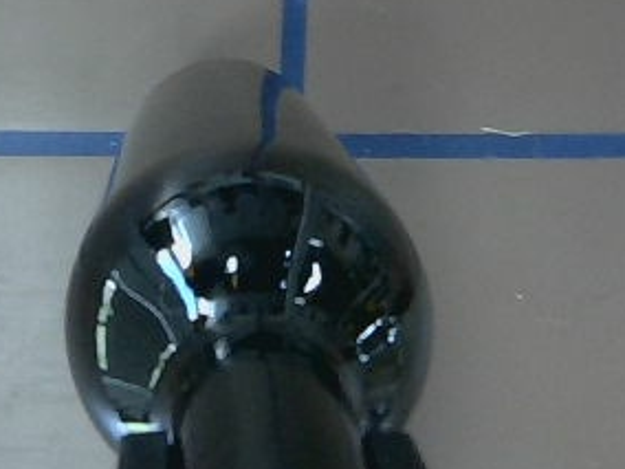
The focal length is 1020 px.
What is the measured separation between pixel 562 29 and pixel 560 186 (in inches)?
2.48

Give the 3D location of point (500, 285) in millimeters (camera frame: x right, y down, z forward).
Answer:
(76, 20, 432)

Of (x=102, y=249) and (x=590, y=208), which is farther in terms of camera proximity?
(x=590, y=208)

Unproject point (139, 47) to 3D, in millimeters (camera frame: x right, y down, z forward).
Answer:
(-67, -73, 391)

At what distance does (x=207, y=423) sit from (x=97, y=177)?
0.259 meters

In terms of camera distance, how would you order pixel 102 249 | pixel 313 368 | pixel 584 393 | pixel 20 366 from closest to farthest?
pixel 313 368, pixel 102 249, pixel 20 366, pixel 584 393

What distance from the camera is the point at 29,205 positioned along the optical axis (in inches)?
15.71

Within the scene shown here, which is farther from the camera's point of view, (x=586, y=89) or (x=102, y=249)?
(x=586, y=89)

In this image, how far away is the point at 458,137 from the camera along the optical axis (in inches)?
16.37

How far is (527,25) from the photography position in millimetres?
409

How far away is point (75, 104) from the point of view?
1.287 feet

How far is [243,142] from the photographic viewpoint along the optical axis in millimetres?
214

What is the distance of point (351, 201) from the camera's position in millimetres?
203

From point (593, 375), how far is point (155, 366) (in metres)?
0.300

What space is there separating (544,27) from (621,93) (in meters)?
0.041

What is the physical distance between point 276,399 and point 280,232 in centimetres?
4.3

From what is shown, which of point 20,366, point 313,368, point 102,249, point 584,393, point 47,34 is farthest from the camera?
point 584,393

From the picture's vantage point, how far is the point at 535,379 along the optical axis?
444mm

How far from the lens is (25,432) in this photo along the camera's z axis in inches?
16.55

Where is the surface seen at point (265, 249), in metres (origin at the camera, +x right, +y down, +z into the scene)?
(-0.009, 0.003, 0.190)

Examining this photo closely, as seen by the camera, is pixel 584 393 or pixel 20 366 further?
pixel 584 393

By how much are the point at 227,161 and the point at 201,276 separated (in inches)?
1.05

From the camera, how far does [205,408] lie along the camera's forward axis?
16.0 centimetres
